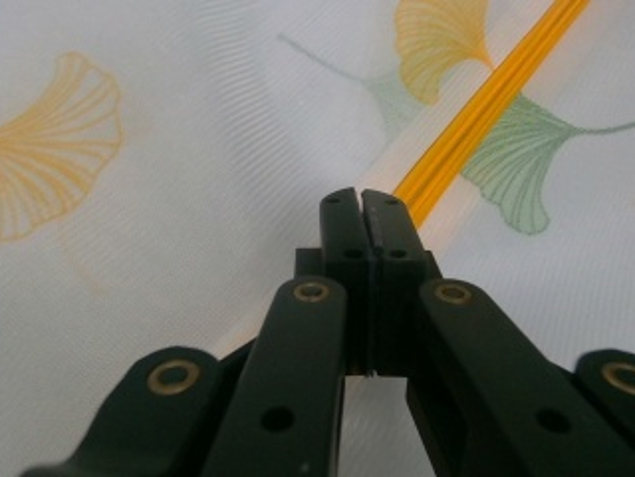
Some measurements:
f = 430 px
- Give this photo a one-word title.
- Gripper
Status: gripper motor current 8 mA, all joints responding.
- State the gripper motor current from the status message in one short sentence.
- The gripper motor current is 8 mA.
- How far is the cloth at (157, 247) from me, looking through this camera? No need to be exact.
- 11 cm.
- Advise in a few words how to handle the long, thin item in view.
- Grip gently, keeping the strands together.
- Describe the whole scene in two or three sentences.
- A black gripper with its jaws close together reaches over a pale surface printed with yellow and green ginkgo leaves. A bundle of thin yellow-orange strands runs from near the jaws toward the top right of the view.
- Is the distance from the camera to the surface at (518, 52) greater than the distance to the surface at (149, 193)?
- Yes.
